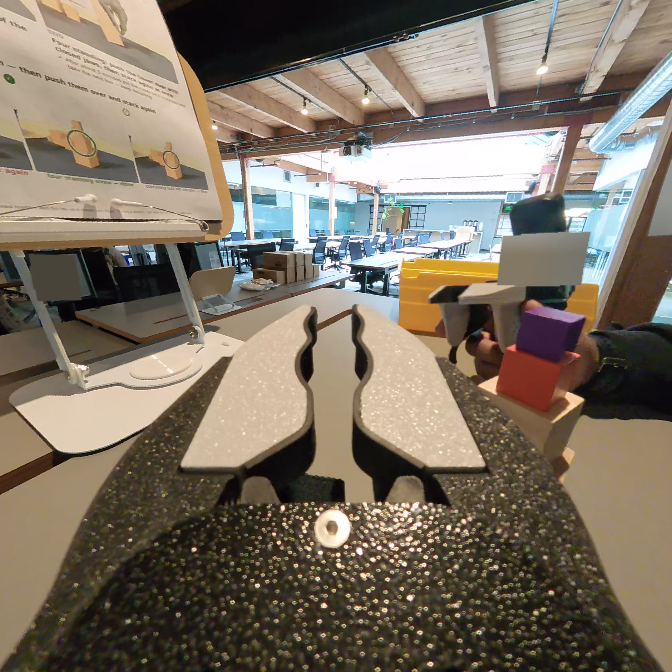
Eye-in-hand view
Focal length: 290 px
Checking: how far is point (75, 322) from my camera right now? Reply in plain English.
Depth: 1.7 metres.

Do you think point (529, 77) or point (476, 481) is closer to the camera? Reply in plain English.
Point (476, 481) is closer to the camera.

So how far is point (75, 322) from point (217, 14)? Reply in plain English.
Just about 2.8 metres.

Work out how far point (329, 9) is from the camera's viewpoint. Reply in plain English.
2.1 metres or so.

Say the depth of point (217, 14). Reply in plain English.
That's 2.4 metres.

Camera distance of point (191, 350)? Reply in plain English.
Looks like 0.4 metres.

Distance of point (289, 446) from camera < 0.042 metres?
no

